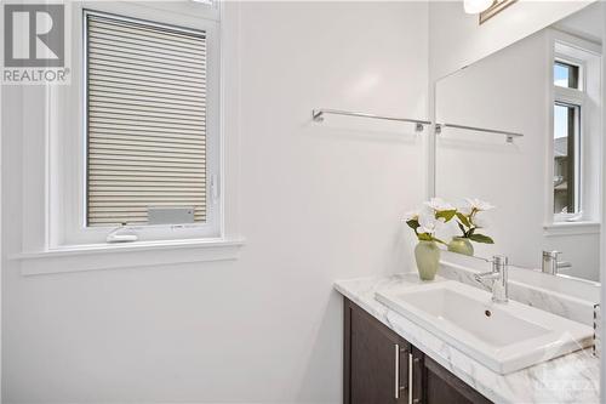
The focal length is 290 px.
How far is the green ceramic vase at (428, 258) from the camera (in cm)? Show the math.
Endpoints: (427, 240), (427, 281)
True size ≈ 18.4 cm
Size in pixels = 281 − 240 = 41 px
Distance from the camera = focal length × true size / size in pixels = 290 × 18.4 / 41 = 130.1 cm
